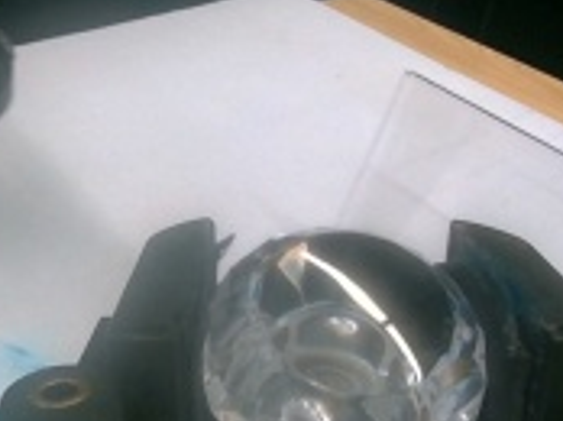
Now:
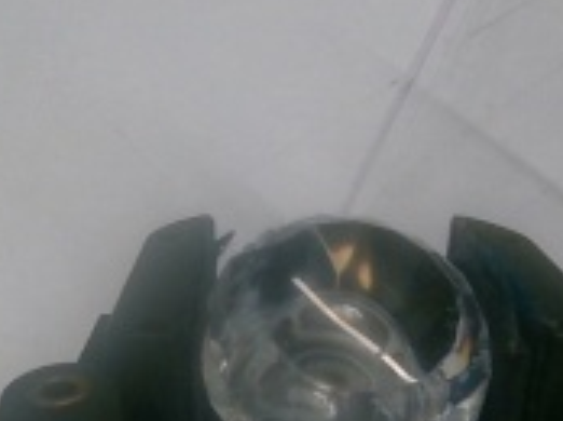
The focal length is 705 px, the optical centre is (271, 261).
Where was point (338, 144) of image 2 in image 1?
[344, 202]
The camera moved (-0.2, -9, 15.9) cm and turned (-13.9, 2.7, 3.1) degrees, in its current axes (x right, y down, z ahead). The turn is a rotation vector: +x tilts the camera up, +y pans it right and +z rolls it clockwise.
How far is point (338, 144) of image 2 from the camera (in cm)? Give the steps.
Same point in image 1: (344, 202)
Lens distortion: small
Corrected for the turn = (344, 202) rotated by (13.9, -2.7, -3.1) degrees = (305, 20)
Shift in y = 20 - 144 = -124 px
Pixels from centre = 20 - 261 = -241 px
Depth = (focal length × move down - pixels from centre × move ahead) / shift = (705 × (-9) - (-241) × 15.9) / (-124) = (-6345 - (-3831.9)) / (-124) = -2513.1 / (-124) = 20.3 cm
